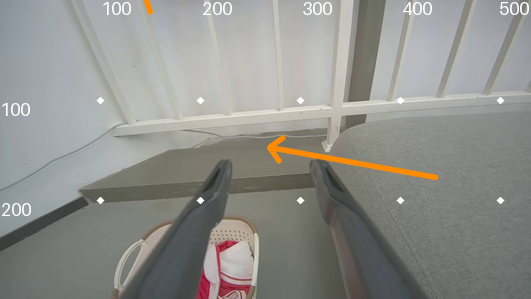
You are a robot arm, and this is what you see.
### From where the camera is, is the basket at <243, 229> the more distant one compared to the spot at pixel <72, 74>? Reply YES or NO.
NO.

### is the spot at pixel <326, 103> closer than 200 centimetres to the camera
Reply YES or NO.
YES.

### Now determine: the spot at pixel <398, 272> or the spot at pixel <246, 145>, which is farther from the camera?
The spot at pixel <246, 145>, I'd say.

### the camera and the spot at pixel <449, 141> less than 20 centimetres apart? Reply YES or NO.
NO.

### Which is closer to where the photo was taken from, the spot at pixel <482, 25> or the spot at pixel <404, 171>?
The spot at pixel <404, 171>, by the look of it.

